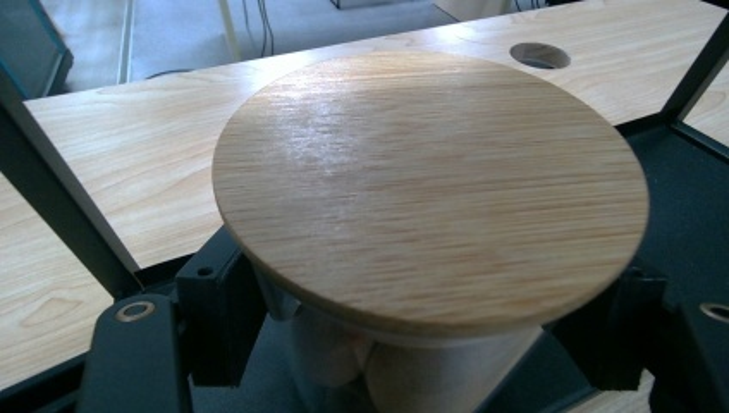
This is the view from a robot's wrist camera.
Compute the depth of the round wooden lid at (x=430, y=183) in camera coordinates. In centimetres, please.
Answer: 5.5 cm
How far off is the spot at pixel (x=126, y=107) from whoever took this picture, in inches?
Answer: 10.6 in
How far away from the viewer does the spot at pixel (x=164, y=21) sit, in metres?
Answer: 1.985 m
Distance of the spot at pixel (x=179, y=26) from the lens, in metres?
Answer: 1.936 m
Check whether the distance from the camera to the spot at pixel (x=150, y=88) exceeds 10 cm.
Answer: Yes
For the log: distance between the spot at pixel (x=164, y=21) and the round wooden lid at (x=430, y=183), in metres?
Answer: 2.425 m
